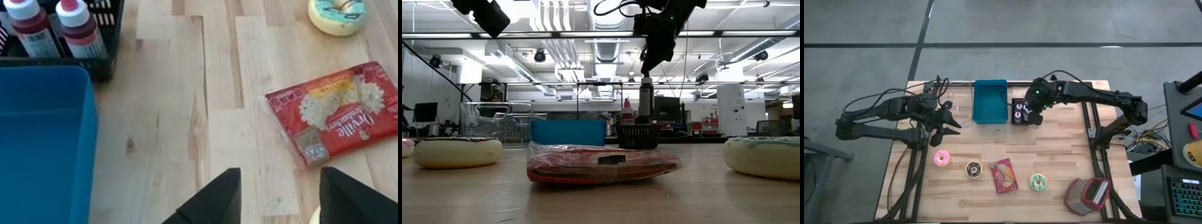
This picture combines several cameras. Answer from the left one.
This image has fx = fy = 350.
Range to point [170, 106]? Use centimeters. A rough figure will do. Approximately 41 cm.
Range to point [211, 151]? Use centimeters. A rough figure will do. Approximately 38 cm.
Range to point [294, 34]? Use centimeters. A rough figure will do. Approximately 48 cm.
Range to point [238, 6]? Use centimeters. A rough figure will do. Approximately 51 cm.
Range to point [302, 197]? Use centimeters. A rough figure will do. Approximately 35 cm.
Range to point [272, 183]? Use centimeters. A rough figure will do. Approximately 36 cm.
